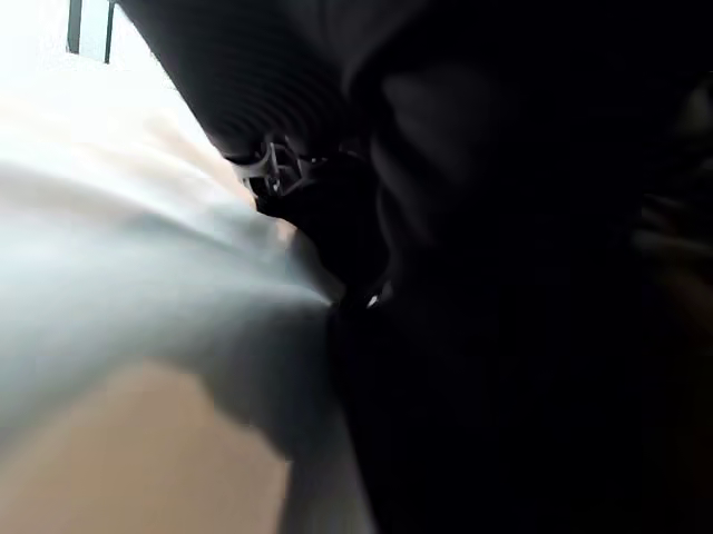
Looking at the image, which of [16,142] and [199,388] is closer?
[199,388]

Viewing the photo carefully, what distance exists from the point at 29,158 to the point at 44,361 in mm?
95

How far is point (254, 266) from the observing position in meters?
0.137

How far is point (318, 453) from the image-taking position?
0.069 m

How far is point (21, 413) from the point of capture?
0.066 metres

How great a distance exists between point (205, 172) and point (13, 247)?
6.3 centimetres

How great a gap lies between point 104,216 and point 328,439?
4.64 inches

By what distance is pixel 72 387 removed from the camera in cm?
8.1

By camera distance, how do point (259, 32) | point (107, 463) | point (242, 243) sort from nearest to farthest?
point (259, 32)
point (107, 463)
point (242, 243)

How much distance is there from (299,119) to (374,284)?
4.0 cm

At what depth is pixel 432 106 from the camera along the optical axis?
0.063 metres

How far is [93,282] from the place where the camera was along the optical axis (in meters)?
0.139

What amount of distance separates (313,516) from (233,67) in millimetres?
82

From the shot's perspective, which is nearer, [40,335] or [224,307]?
[40,335]

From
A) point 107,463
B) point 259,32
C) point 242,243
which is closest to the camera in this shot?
point 259,32

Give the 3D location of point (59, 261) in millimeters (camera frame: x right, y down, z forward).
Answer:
(-125, -6, 137)

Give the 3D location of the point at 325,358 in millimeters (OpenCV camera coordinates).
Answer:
(-10, 21, 87)

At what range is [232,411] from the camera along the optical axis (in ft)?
0.288

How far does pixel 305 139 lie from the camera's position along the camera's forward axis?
0.231ft

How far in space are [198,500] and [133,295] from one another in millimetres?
99

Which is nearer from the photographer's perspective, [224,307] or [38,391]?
[38,391]

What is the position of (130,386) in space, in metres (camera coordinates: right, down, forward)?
(-0.061, 0.028, 0.087)

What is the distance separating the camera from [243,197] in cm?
12.1
